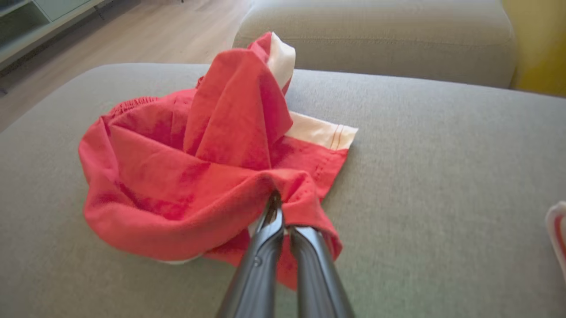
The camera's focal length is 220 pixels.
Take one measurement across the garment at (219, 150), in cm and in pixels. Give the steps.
Real size ≈ 22.1 cm
Edges: (80, 158), (351, 143)
Apparent size = √((351 − 80)² + (158 − 143)²) = 271 px
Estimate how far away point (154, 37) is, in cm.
128.9
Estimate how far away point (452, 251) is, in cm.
13.5
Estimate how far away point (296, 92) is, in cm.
25.3
